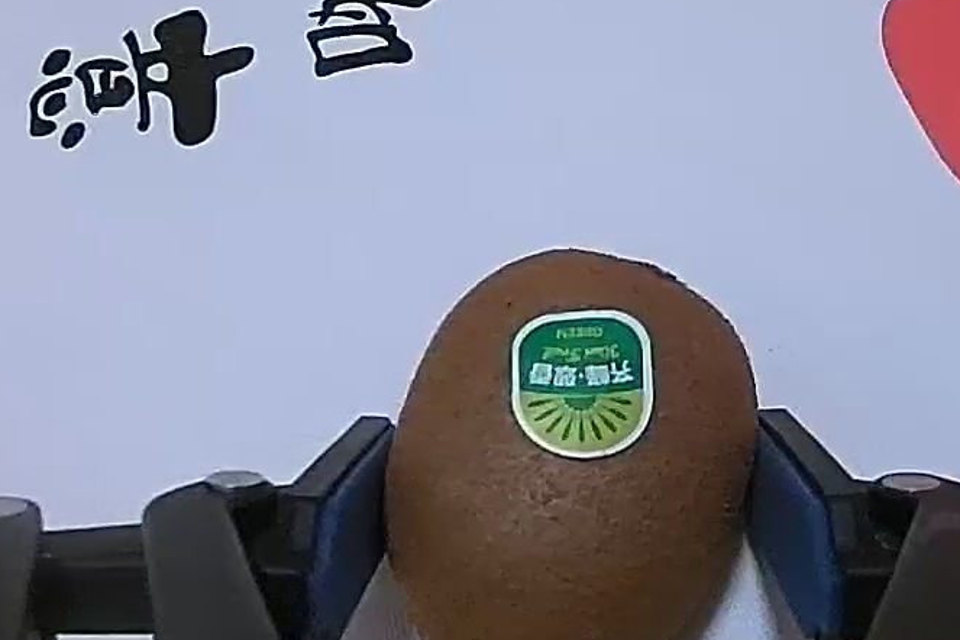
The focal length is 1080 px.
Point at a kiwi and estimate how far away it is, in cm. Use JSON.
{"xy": [572, 471], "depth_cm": 12.2}
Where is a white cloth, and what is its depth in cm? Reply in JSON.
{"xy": [592, 118], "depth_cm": 21.4}
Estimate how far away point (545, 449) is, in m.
0.123
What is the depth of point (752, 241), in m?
0.193
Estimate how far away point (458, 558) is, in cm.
12.1
